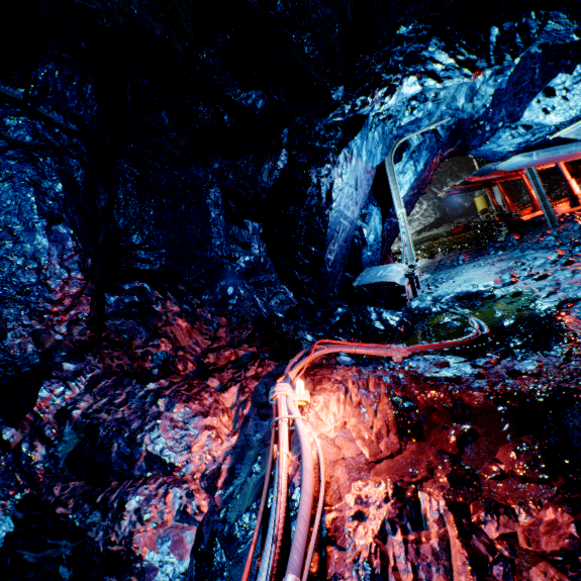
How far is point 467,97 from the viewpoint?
6892mm

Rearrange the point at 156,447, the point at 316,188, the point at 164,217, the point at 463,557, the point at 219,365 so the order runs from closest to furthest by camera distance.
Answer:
the point at 463,557, the point at 156,447, the point at 219,365, the point at 164,217, the point at 316,188

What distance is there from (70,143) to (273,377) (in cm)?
300

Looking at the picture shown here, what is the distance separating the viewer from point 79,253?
9.88 feet

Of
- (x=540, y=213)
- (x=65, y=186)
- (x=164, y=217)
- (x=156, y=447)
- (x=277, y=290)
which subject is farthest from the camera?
(x=540, y=213)

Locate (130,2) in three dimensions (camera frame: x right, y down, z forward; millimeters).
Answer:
(-1308, -2367, 2648)

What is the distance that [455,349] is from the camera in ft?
13.6

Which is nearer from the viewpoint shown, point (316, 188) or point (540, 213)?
point (316, 188)

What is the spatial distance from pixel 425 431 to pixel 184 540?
2144 mm

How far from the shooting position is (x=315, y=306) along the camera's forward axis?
710 cm

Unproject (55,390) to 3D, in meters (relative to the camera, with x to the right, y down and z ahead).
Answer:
(-1.83, 0.78, 2.58)

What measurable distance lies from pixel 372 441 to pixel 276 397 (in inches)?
36.5

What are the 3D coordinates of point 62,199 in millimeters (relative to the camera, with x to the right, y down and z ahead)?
(-1975, -790, 2839)

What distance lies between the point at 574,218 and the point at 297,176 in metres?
7.39

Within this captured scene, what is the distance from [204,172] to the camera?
4.56 metres

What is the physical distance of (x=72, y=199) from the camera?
9.64 ft

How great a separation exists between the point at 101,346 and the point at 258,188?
10.4ft

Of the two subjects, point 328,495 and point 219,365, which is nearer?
point 328,495

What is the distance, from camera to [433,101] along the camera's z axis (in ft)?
22.9

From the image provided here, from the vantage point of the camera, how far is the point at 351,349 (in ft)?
14.3

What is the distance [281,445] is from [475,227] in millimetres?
17804

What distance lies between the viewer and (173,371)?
11.5 feet

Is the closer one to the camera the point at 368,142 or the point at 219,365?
the point at 219,365
